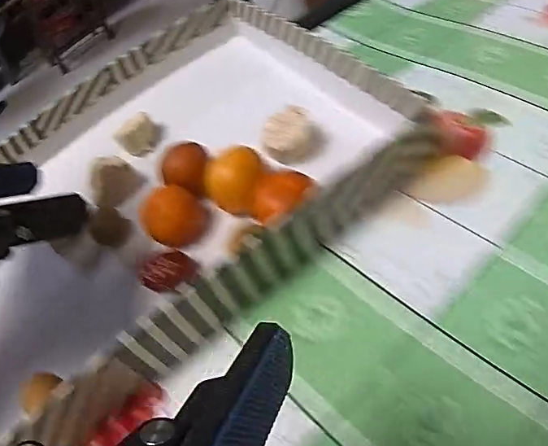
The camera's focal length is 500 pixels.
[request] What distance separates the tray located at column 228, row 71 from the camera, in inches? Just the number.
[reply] 14.0
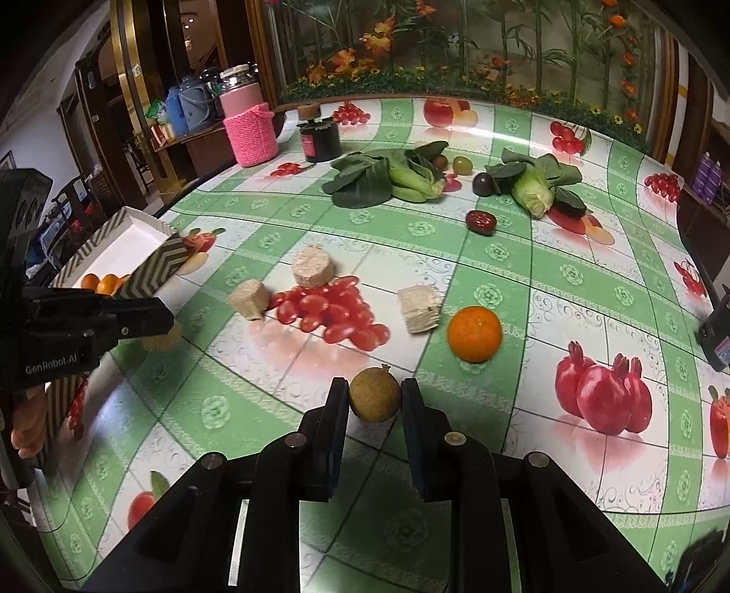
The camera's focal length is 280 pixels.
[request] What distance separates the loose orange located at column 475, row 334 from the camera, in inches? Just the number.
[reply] 5.4
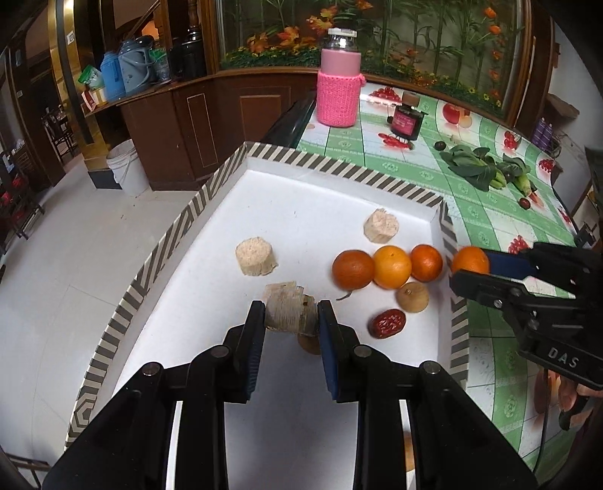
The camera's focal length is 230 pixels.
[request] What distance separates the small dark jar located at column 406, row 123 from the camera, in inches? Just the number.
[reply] 13.4
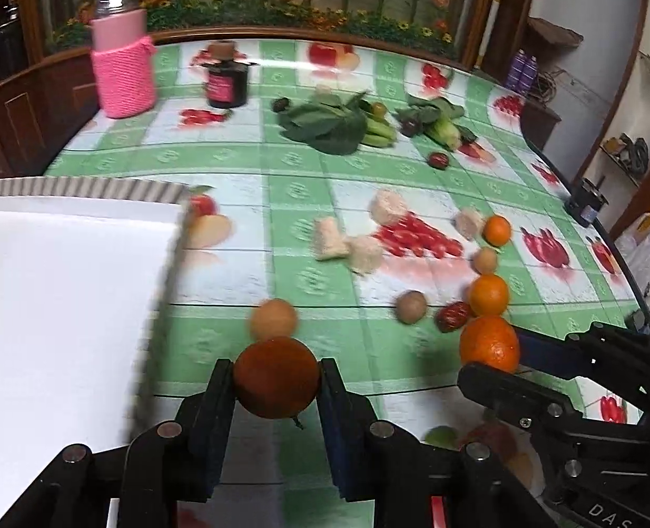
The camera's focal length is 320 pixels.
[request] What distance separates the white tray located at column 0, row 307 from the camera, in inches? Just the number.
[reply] 5.3
